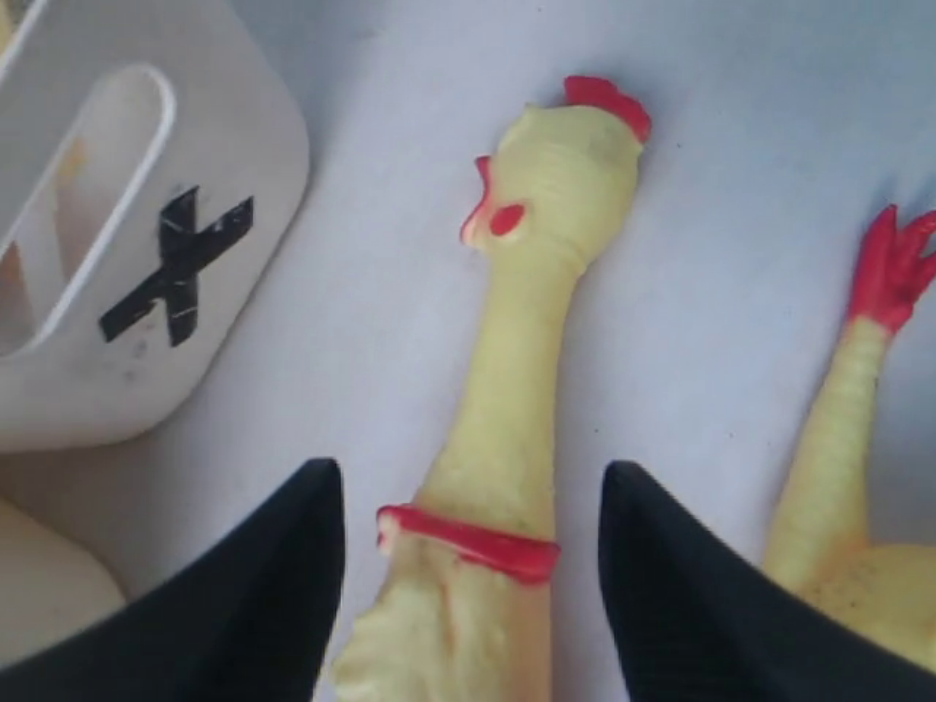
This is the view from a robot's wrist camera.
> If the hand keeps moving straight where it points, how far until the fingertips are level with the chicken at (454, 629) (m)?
~0.029 m
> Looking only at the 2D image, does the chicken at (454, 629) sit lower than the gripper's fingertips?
yep
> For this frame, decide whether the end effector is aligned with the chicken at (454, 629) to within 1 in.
nope
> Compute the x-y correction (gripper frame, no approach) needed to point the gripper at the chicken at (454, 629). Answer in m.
0.004 m to the left, 0.053 m down
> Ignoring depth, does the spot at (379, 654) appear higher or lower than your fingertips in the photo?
lower
